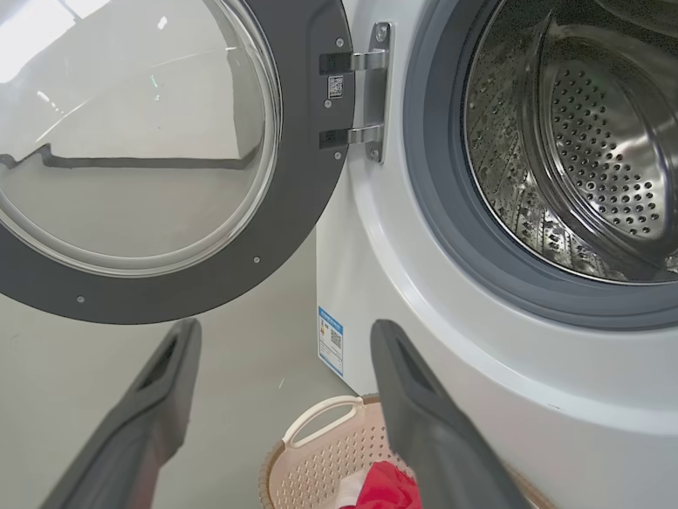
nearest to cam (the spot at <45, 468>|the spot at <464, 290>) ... spot at <464, 290>
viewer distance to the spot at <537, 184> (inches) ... 30.4
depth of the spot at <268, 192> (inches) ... 19.2
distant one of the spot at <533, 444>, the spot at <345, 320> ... spot at <345, 320>
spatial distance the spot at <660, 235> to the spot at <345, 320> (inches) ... 18.4
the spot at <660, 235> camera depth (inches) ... 26.9
